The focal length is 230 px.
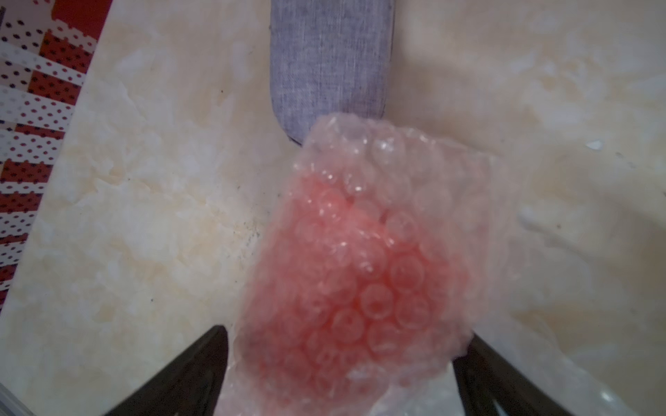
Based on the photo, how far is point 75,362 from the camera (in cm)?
19.4

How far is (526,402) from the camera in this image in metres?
0.059

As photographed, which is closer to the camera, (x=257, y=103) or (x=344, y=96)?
(x=344, y=96)

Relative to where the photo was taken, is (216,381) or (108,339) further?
(108,339)

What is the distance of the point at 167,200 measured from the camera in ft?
0.565

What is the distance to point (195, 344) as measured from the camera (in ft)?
0.268

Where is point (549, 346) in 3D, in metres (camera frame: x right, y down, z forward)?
(0.122, 0.076, 0.134)

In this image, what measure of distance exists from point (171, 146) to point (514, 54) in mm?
225

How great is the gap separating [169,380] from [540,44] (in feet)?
0.702

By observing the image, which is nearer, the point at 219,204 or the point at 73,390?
the point at 219,204

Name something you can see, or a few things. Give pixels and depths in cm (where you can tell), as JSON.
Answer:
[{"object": "red goblet", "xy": [359, 281]}, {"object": "grey case", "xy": [330, 65], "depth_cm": 11.0}]

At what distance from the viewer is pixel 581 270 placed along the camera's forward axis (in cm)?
13.0

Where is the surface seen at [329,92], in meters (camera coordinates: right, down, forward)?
(-0.003, -0.050, 0.110)

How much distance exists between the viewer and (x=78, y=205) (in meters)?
0.186

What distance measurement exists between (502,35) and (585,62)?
0.147 ft

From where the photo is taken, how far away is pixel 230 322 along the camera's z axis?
0.554ft

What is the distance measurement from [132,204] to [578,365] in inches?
12.13

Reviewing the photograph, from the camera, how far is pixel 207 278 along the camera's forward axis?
0.170m
